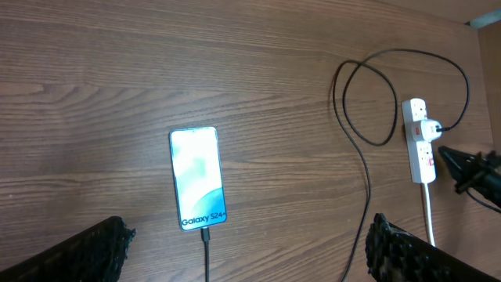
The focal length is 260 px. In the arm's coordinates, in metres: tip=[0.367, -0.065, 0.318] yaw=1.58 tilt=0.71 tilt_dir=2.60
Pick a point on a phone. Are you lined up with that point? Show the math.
Phone: pixel (193, 141)
Going straight down, the gripper lands at: (162, 187)
Offset right in the image ≈ 0.043 m
Offset up in the image ≈ 0.073 m
Image right, in the arm's axes = (cos(yaw), sin(yaw)) = (cos(1.58), sin(1.58)) = (-0.009, 1.000)
Image up, in the arm's axes = (-sin(yaw), cos(yaw)) = (-1.000, -0.009)
Move = offset right * image right + offset up * image up = 0.043 * (-0.009, 1.000) + 0.073 * (-1.000, -0.009) = (-0.073, 0.042) m
New position = tip + move = (0.367, -0.065) + (-0.073, 0.042) = (0.294, -0.023) m
Distance to move = sqrt((-0.073)^2 + 0.042^2) = 0.084 m
Lined up (within 0.02 m)? 0.084 >= 0.02, so no
